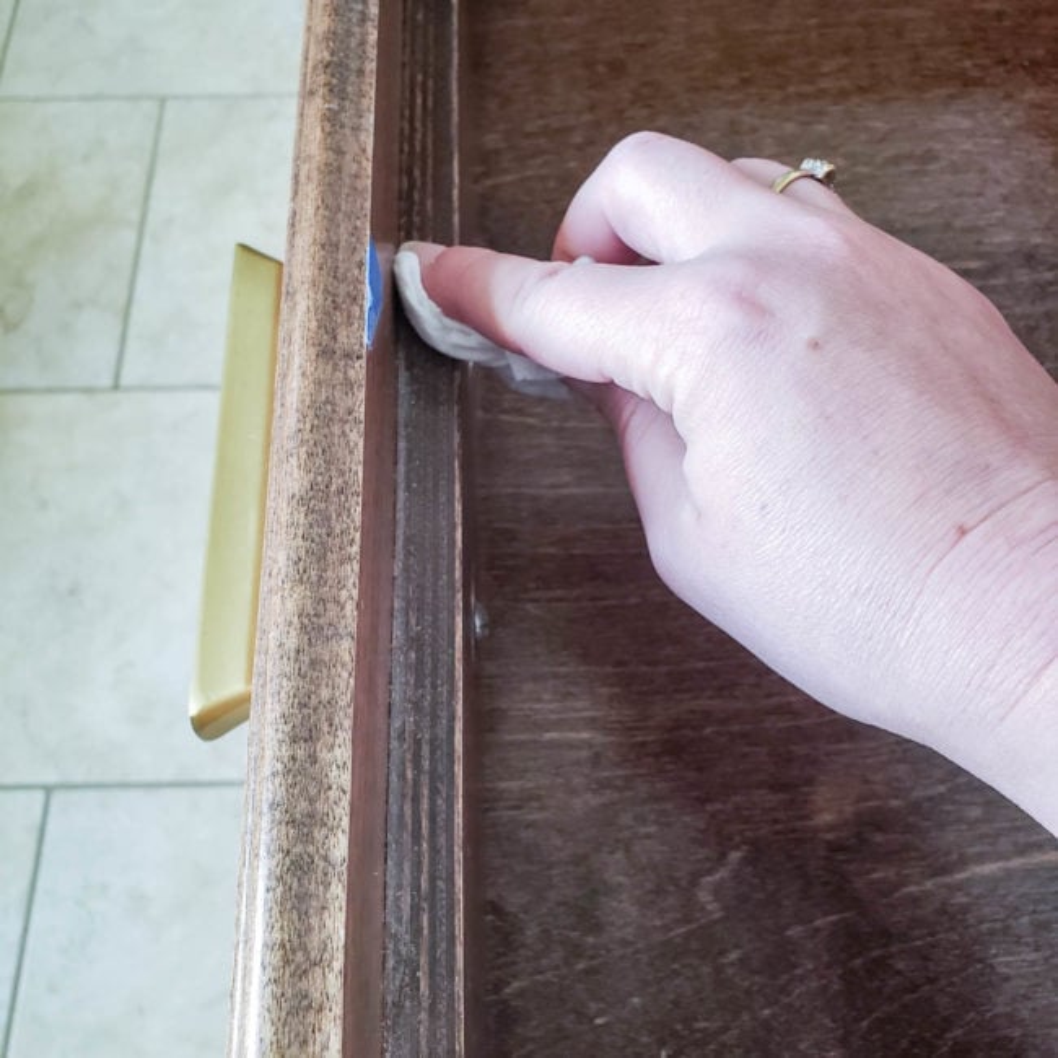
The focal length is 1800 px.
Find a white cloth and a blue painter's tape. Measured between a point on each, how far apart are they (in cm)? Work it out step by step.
White cloth: at (467, 337), depth ≈ 46.7 cm
Blue painter's tape: at (373, 293), depth ≈ 44.0 cm
Gap across the image ≈ 2.4 cm
Depth gap = 46.7 − 44.0 = 2.7 cm
Distance = √(gap across the image² + depth gap²) = √(2.4² + 2.7²) = 3.6 cm
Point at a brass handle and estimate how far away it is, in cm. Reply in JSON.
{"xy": [238, 500], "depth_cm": 49.4}
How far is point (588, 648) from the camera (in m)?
0.478
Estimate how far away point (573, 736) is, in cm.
46.8
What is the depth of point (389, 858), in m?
0.413
